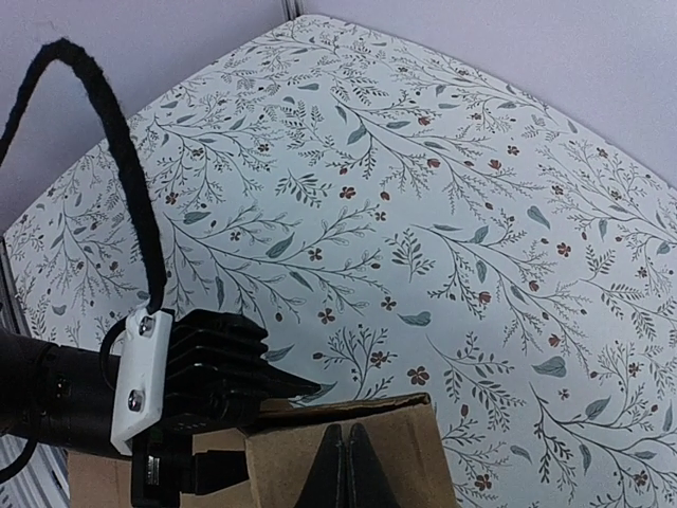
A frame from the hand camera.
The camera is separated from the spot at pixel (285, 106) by forty-six centimetres.
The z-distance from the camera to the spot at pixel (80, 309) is thirty-two centimetres.
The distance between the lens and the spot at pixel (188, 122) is forty-seven centimetres.
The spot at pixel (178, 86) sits fifty-three centimetres from the camera.
